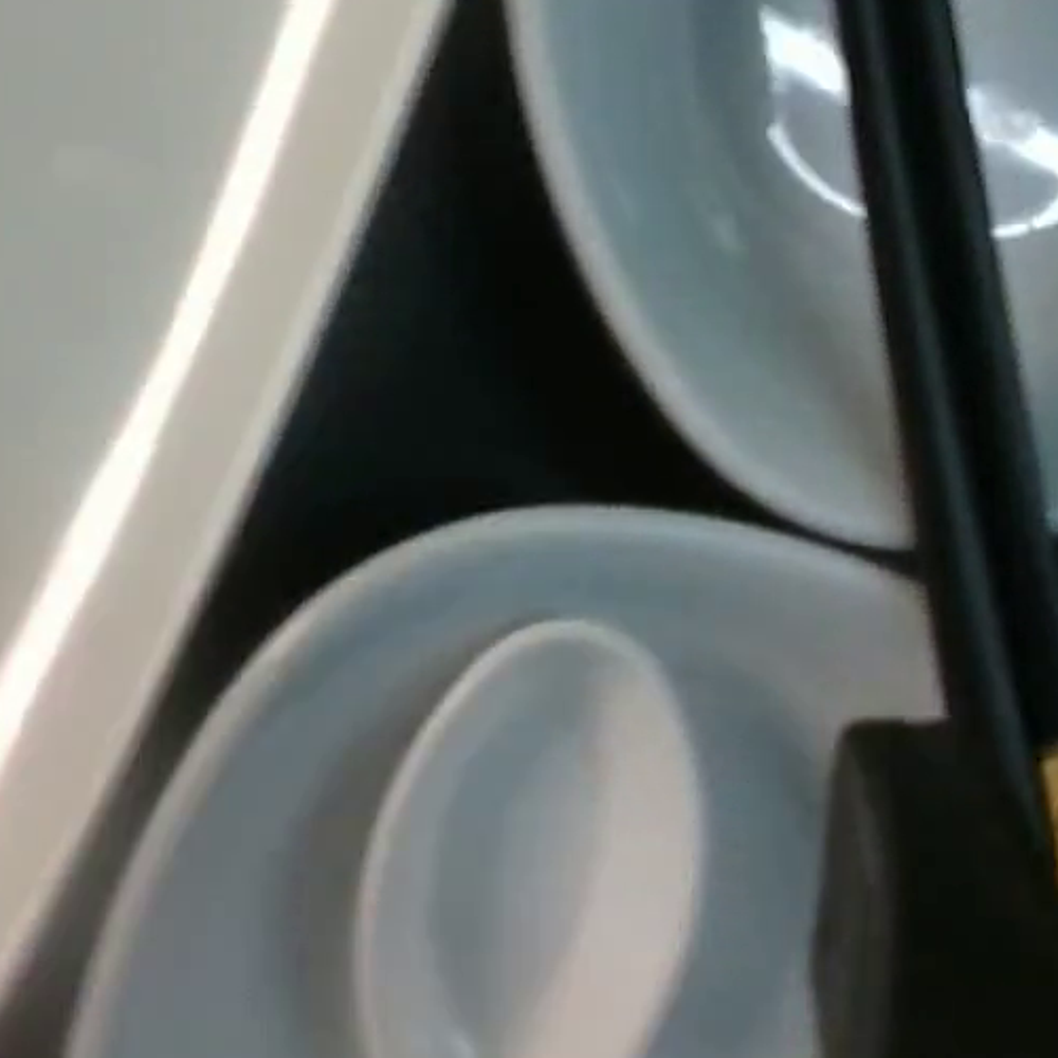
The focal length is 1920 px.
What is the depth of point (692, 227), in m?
0.244
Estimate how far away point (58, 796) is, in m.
0.236
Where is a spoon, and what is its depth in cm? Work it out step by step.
Position in the image: (532, 879)
Edges: (369, 853), (703, 853)
Span in the image = 703 - 369 = 334 px
Real span: about 4.2 cm
Distance = focal length * real span / span in the image = 1920 * 4.2 / 334 = 24.1 cm
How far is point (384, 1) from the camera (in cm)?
23.7
